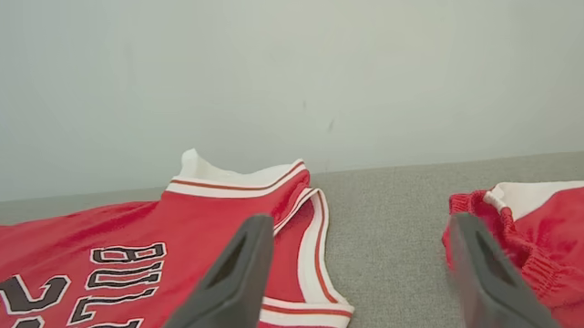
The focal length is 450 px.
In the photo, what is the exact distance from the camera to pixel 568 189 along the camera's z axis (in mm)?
304

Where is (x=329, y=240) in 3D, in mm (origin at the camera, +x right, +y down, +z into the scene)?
(30, 63, 369)

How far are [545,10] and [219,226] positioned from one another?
457mm

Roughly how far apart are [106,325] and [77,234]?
137 millimetres

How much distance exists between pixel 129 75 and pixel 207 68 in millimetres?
113

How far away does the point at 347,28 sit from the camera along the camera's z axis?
576mm

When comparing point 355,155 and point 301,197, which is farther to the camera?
point 355,155

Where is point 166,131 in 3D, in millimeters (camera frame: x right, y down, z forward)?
(-181, -46, 699)

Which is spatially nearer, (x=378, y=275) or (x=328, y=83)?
(x=378, y=275)

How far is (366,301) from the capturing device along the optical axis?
299 millimetres

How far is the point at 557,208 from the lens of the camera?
29.1 centimetres

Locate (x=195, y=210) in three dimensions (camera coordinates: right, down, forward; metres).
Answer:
(-0.089, 0.044, 0.441)

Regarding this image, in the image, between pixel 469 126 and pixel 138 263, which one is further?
pixel 469 126

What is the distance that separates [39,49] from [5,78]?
0.08 m

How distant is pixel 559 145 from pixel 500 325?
24.37 inches

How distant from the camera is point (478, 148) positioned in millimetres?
610

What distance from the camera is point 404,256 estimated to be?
0.33m

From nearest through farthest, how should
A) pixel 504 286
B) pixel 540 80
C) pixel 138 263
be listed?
pixel 504 286
pixel 138 263
pixel 540 80

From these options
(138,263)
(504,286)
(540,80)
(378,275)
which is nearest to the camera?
(504,286)

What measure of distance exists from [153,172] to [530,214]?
1.903 ft

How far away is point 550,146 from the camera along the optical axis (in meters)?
0.58

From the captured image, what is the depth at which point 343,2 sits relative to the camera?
22.13 inches

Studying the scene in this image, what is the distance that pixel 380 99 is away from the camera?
1.994 ft
